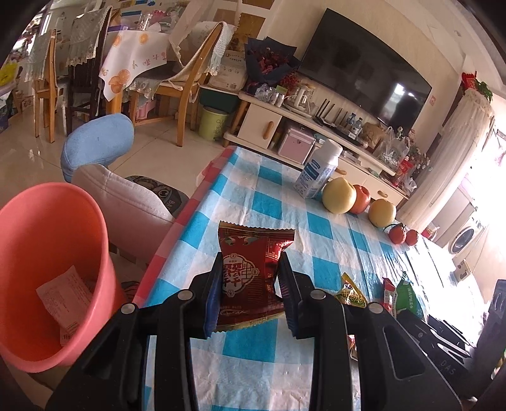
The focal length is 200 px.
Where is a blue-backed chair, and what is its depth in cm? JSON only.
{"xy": [97, 142], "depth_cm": 34.1}
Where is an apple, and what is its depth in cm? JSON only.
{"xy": [362, 199], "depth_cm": 42.3}
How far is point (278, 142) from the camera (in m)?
1.415
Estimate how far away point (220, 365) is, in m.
0.139
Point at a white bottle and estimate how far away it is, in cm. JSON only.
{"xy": [319, 171], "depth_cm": 37.3}
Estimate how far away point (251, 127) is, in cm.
132.7
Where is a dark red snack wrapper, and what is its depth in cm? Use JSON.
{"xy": [247, 272], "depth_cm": 11.0}
